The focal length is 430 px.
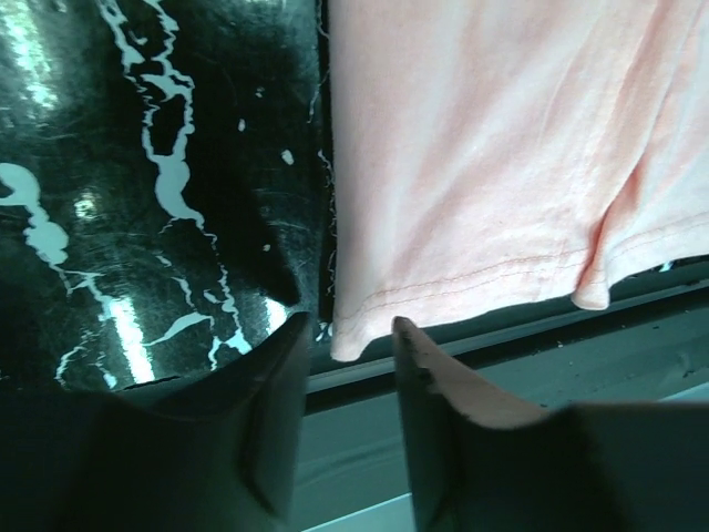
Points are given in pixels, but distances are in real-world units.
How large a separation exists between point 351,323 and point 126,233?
0.078m

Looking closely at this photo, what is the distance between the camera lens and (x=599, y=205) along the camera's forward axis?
0.579 feet

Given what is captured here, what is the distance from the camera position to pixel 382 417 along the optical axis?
221 millimetres

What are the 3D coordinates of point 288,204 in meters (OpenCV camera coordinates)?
(-0.020, -0.019, 0.128)

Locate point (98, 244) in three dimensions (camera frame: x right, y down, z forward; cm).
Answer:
(-6.9, -0.7, 11.4)

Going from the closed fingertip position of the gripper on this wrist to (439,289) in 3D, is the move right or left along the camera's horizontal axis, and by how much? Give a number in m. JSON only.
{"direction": "right", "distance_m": 0.034}

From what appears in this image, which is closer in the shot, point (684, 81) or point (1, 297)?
point (1, 297)

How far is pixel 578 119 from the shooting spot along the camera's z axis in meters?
0.147

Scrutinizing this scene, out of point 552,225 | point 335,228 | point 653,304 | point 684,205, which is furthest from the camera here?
point 653,304

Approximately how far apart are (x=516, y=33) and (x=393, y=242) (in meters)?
0.070

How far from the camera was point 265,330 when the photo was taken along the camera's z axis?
0.512ft

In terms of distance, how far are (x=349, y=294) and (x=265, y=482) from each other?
0.079 metres

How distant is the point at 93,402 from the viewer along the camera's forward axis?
1.32 inches

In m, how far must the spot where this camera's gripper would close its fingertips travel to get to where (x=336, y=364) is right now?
0.045

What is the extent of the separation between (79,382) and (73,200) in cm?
6.8

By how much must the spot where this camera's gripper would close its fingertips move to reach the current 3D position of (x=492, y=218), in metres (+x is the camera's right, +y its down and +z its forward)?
(0.053, -0.038, 0.011)

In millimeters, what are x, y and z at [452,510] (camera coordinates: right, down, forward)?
(16, 39, 69)

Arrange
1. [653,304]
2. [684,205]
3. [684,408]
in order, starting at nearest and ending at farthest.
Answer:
[684,408] < [684,205] < [653,304]

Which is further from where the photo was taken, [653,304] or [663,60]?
[653,304]

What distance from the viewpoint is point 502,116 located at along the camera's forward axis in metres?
0.134

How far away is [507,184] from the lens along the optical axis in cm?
15.3

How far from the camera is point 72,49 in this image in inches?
3.44

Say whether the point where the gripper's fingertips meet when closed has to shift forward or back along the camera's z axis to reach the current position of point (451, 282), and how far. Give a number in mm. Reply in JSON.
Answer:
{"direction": "forward", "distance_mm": 19}

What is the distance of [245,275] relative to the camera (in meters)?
0.138

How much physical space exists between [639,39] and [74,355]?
0.669ft

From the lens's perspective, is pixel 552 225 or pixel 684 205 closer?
pixel 552 225
